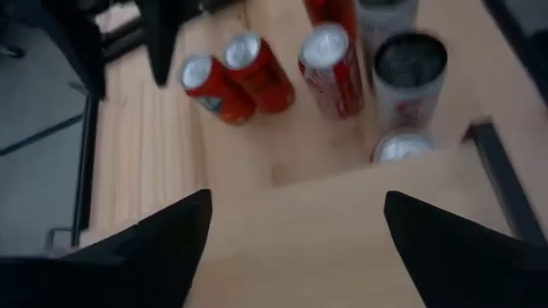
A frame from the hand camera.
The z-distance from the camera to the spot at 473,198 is 185 mm.
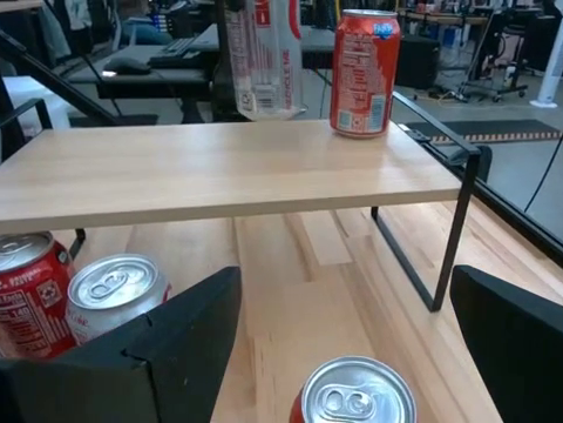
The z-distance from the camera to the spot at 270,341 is 360 mm.
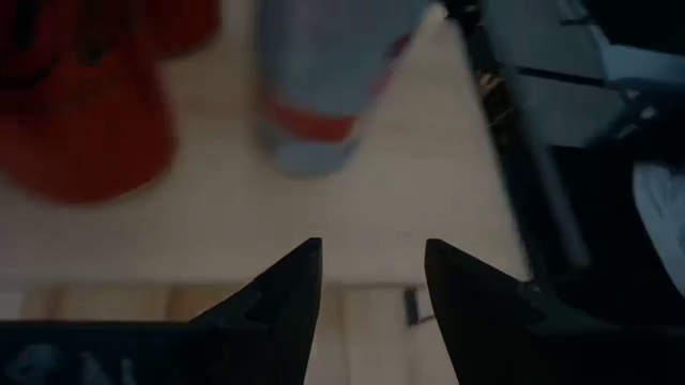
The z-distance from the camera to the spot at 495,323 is 67 mm.
